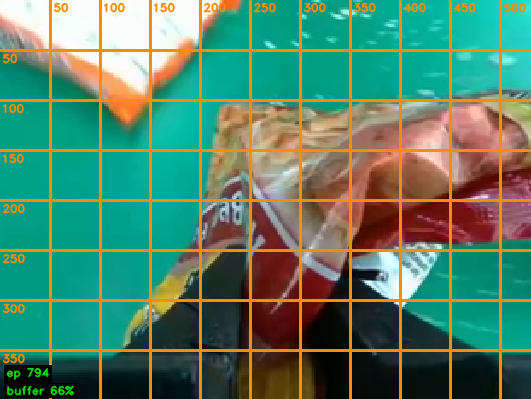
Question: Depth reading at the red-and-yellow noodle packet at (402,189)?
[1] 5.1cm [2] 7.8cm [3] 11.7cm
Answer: 2

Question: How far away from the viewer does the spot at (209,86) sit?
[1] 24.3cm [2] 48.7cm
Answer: 1

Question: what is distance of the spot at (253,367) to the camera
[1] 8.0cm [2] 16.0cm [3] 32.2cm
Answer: 1

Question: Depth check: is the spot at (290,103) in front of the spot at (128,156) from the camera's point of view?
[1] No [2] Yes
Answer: 1

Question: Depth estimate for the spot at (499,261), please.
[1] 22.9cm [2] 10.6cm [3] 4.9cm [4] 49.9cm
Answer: 1

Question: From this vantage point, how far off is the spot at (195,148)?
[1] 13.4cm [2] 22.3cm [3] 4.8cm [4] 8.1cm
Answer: 2

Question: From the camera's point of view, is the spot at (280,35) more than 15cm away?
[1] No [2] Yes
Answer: 2

